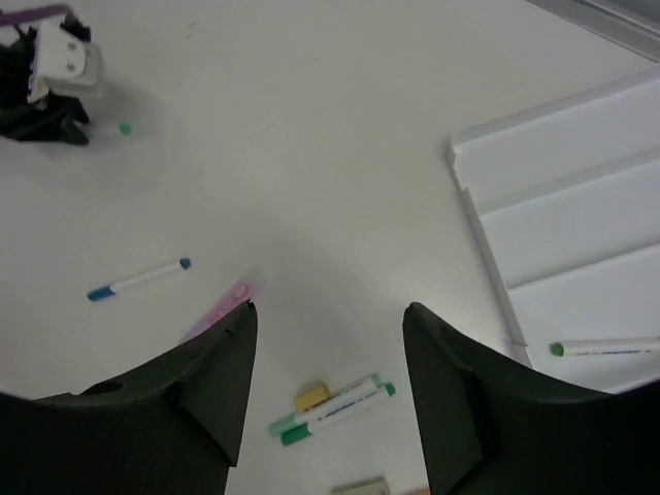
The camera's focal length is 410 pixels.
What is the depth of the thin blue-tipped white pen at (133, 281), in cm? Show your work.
True size ≈ 12.6 cm
Endpoints: (87, 298), (190, 262)
Size in pixels = √((190 − 87)² + (298 − 262)²) = 109 px
Depth = focal length × true size ÷ size in pixels = 410 × 12.6 ÷ 109 = 47.4 cm
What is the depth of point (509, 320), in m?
0.381
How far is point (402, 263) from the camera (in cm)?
41.4
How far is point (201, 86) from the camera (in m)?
0.482
